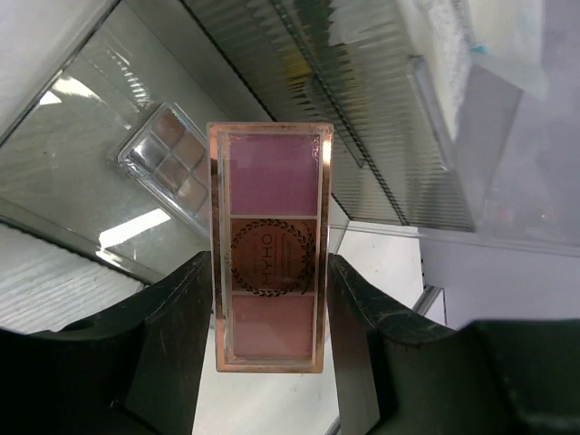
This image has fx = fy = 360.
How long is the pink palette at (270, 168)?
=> ~0.104 m
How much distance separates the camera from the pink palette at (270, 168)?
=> ~0.134 m
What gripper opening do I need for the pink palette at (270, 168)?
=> ~0.045 m
